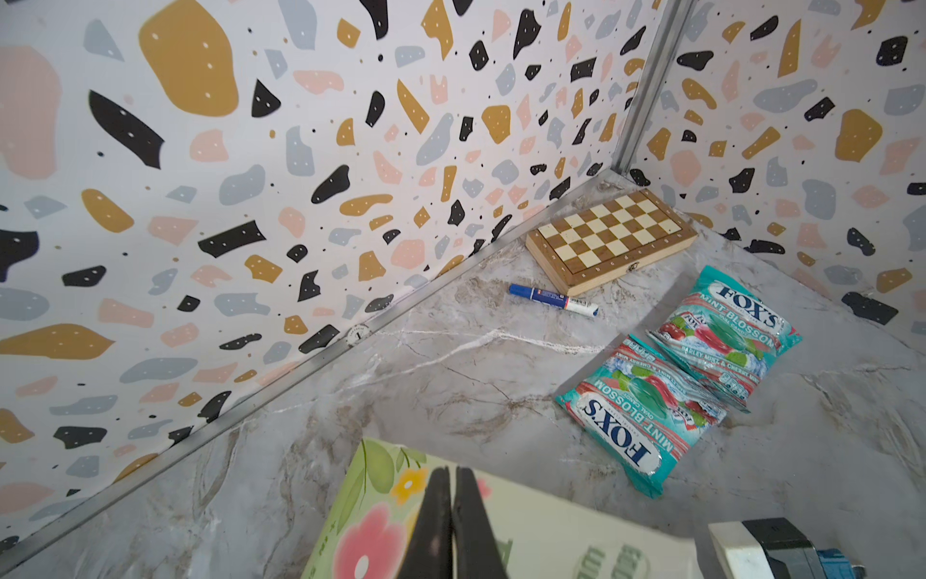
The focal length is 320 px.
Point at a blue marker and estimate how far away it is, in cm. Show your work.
Position in the image: (535, 294)
Edge pixels: (510, 287), (597, 312)
Apparent span = √((597 - 510)² + (312 - 287)²) = 91 px
Physical span ≈ 12.9 cm
Depth = focal length × physical span / apparent span = 320 × 12.9 / 91 = 45.4 cm
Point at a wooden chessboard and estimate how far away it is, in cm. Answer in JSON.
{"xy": [593, 246], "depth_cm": 50.9}
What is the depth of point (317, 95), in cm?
28.7
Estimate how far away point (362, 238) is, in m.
0.41
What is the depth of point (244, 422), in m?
0.42
